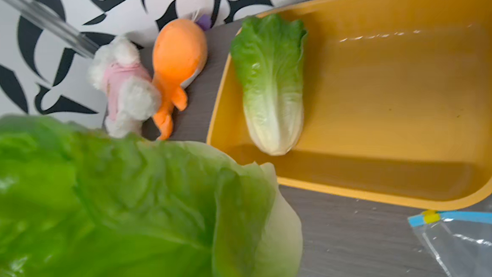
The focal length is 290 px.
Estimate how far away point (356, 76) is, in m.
0.408
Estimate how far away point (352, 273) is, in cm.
36.0
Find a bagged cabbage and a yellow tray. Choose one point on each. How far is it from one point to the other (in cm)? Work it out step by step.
Bagged cabbage: pixel (268, 43), depth ~ 37.2 cm
Yellow tray: pixel (415, 59), depth ~ 36.7 cm
Difference in the image plane ~ 19.0 cm
Depth difference = 37.2 - 36.7 = 0.5 cm
Total distance = sqrt(difference in the image plane**2 + depth difference**2) = sqrt(19.0**2 + 0.5**2) = 19.0 cm
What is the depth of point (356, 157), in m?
0.384
